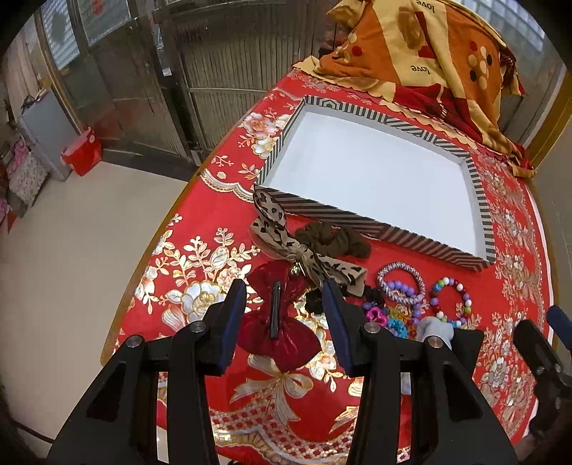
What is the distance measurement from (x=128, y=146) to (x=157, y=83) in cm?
91.8

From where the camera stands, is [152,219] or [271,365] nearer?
[271,365]

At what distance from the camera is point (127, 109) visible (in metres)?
1.006

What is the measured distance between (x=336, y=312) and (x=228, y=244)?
0.567ft

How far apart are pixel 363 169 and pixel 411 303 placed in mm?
192

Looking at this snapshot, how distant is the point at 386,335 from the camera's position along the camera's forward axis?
0.070 m

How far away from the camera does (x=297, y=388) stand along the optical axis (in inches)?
6.77

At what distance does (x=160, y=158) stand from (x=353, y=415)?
1.738 m

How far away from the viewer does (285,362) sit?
0.174 m

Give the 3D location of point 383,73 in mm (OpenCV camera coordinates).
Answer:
(250, -399, 399)

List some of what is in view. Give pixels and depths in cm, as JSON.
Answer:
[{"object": "leopard ribbon", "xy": [275, 229], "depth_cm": 21.6}]

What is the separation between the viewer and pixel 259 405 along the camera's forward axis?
163 mm

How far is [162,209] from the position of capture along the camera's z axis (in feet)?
4.040

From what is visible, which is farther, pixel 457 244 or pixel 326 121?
pixel 326 121

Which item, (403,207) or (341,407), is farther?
(403,207)

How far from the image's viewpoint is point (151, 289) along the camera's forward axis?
0.208 m

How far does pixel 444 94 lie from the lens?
14.91 inches

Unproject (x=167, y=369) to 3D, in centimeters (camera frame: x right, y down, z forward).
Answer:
(-4.4, 5.2, 6.4)
